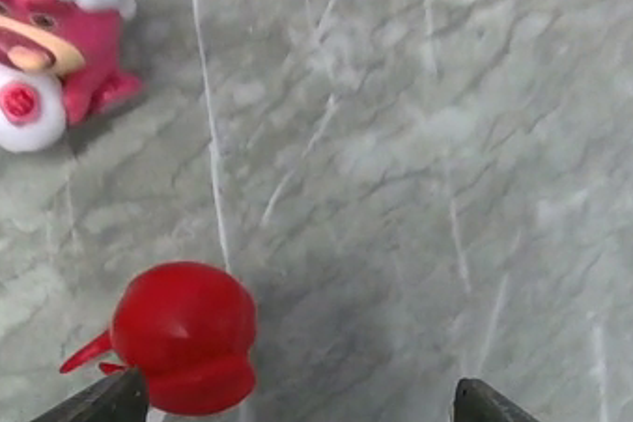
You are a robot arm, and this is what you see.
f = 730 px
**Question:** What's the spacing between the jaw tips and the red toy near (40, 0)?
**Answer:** About 3.8 in.

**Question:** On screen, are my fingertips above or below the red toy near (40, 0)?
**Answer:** Below.

